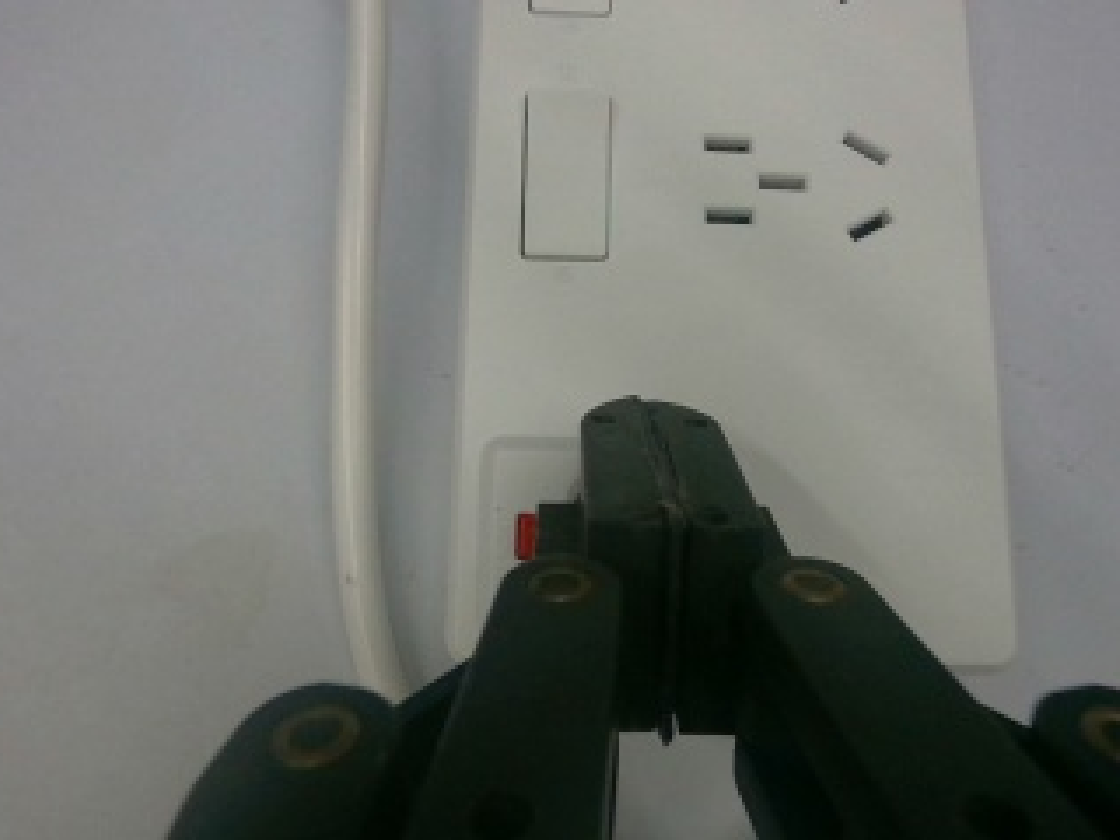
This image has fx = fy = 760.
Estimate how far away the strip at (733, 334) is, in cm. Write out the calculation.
Physical span: about 8.4 cm
Edges: (460, 334), (992, 334)
Apparent span = 992 - 460 = 532 px
Distance from the camera = focal length * physical span / apparent span = 760 * 8.4 / 532 = 12.0 cm
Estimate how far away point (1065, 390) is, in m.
0.15
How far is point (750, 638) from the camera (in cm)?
6.9
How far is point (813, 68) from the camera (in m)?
0.13
